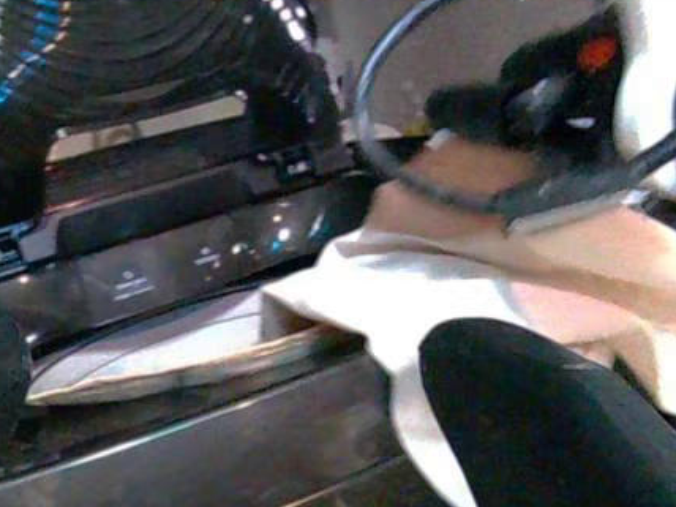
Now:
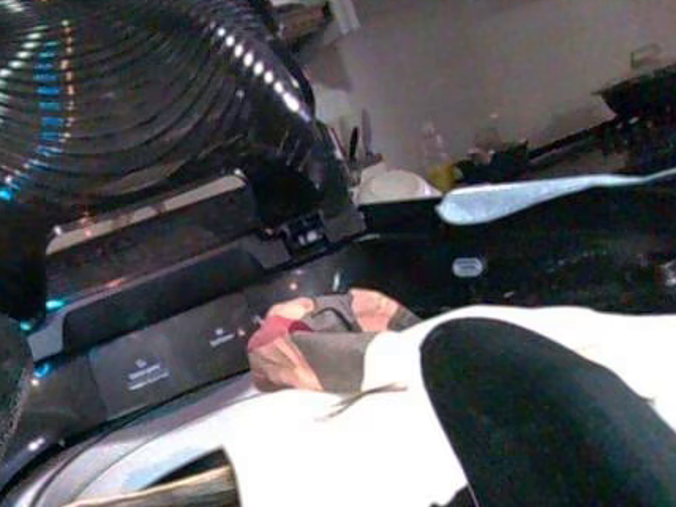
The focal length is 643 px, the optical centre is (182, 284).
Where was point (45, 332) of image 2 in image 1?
[40, 235]
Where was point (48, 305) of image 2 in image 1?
[44, 209]
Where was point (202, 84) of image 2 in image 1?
[212, 4]
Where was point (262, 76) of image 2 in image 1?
[270, 2]
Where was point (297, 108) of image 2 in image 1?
[300, 38]
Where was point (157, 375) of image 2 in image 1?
[143, 287]
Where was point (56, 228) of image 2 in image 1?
[59, 130]
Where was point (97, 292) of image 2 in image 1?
[91, 202]
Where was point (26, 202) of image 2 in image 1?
[30, 101]
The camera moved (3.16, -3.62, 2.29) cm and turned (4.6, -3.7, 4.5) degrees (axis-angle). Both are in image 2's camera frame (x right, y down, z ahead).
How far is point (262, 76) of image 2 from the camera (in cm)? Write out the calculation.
Match in image 1: (270, 2)
Lens distortion: small
With the camera's turn undone = (270, 2) rotated by (-4.6, 3.7, -4.5) degrees = (289, 52)
Disparity in x = 289 - 262 = 27 px
Pixels from centre = 289 - 182 = 107 px
Depth = (focal length * move right - pixels from centre * move ahead) / disparity = (643 * 3.16 - 107 * 2.29) / 27 = (2031.88 - 245.03) / 27 = 1786.85 / 27 = 66.2 cm
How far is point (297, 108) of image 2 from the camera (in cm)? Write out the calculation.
Match in image 1: (300, 38)
Lens distortion: small
With the camera's turn undone = (300, 38) rotated by (-4.6, 3.7, -4.5) degrees = (322, 83)
Disparity in x = 322 - 297 = 25 px
Pixels from centre = 322 - 182 = 140 px
Depth = (focal length * move right - pixels from centre * move ahead) / disparity = (643 * 3.16 - 140 * 2.29) / 25 = (2031.88 - 320.6) / 25 = 1711.28 / 25 = 68.5 cm
